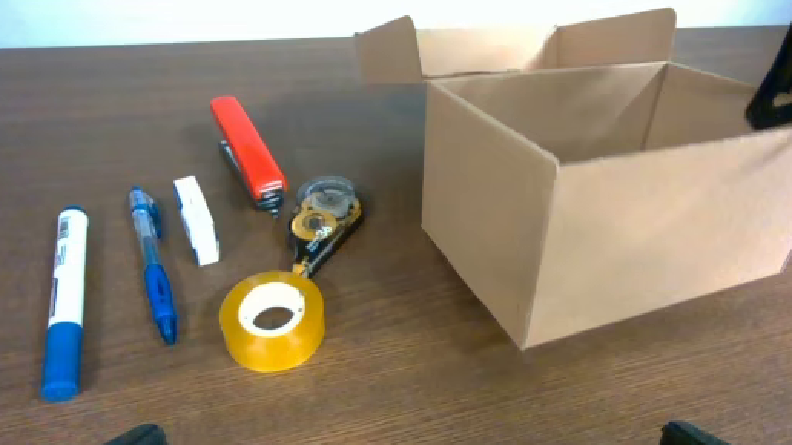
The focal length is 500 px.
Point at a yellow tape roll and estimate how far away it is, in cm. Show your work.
Pixel: (270, 350)
Endpoints: (221, 324), (323, 319)
Apparent size = √((323 - 221)² + (324 - 319)²) = 102 px
True size ≈ 5.1 cm
Distance = focal length × true size / apparent size = 500 × 5.1 / 102 = 25.0 cm
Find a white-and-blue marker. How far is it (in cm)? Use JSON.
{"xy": [62, 347], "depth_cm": 24.1}
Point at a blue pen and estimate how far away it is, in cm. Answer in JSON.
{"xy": [145, 207], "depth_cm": 32.2}
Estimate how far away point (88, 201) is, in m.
0.338
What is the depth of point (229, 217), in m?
0.340
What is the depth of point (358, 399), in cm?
25.3
